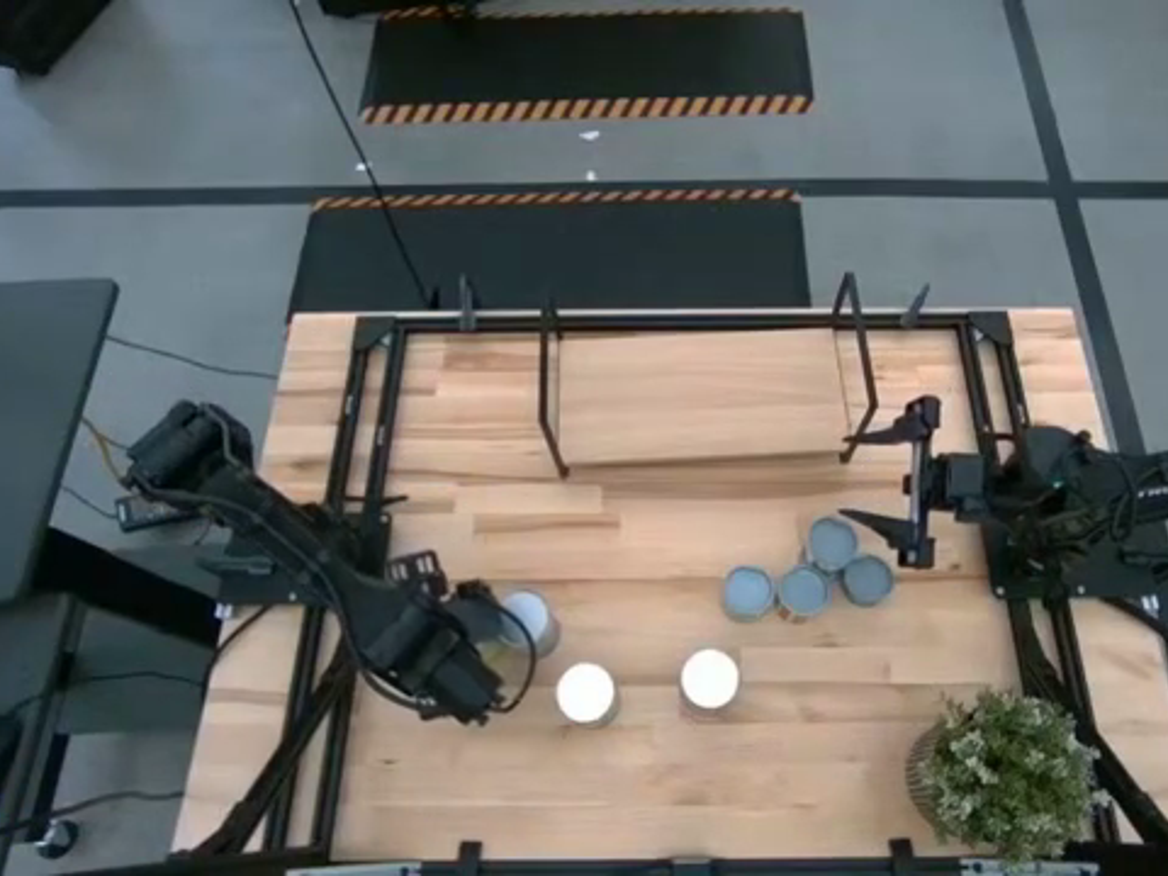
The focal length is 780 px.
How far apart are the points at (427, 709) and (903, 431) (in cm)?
58.8
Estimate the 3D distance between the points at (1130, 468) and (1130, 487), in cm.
2.2
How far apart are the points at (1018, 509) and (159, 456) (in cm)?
81.8
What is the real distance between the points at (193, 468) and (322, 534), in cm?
22.7
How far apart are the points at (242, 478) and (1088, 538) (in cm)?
87.8
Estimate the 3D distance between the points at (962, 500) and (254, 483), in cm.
63.7
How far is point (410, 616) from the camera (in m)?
0.684
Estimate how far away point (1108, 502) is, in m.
0.800
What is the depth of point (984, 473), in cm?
80.4
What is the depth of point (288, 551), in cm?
65.5
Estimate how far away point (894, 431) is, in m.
0.815
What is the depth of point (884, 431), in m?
0.816
